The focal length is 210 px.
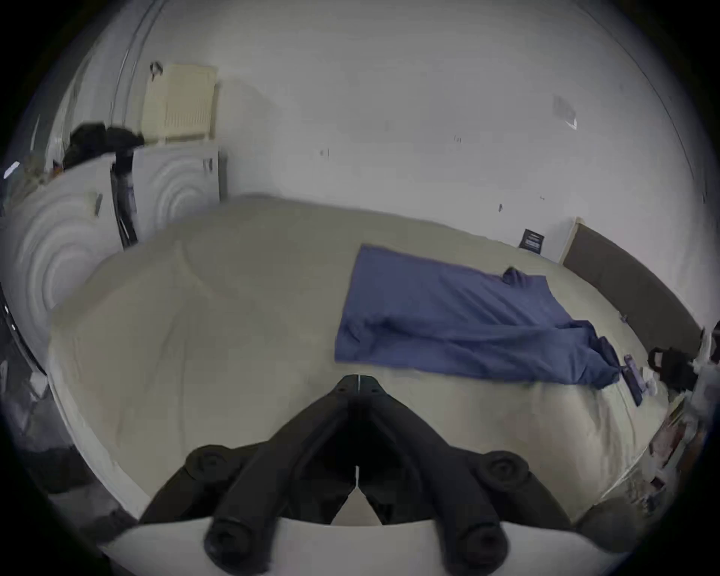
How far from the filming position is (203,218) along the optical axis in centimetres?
53.4

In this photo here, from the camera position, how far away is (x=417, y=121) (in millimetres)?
788

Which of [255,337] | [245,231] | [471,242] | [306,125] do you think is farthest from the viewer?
[306,125]

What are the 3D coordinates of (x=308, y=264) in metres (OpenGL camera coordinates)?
(-0.099, 0.046, -0.395)

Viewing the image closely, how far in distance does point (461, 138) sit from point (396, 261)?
862 mm

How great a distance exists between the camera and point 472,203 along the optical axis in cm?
97.5

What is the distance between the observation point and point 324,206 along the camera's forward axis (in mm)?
784

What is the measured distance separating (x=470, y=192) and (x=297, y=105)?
3.312 ft

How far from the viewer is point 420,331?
0.296 m

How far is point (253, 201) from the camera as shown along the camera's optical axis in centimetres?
71.3

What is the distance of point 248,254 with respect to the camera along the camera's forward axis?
15.56 inches

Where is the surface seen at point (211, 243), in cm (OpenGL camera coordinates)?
(-34.8, 10.6, -41.2)

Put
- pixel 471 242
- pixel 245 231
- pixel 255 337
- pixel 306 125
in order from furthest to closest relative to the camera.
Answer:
pixel 306 125 → pixel 471 242 → pixel 245 231 → pixel 255 337

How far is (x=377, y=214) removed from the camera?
2.561 ft

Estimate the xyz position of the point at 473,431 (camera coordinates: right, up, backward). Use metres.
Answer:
(0.126, -0.159, -0.182)

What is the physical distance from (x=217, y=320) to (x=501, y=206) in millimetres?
1299

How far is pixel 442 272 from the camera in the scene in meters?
0.450

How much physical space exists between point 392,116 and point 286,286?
0.976 metres

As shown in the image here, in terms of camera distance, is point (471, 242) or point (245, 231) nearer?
point (245, 231)

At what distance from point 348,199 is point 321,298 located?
0.794 m

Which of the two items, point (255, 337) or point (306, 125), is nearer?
point (255, 337)

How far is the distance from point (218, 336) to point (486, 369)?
0.364m

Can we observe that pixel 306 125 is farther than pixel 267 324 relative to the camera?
Yes
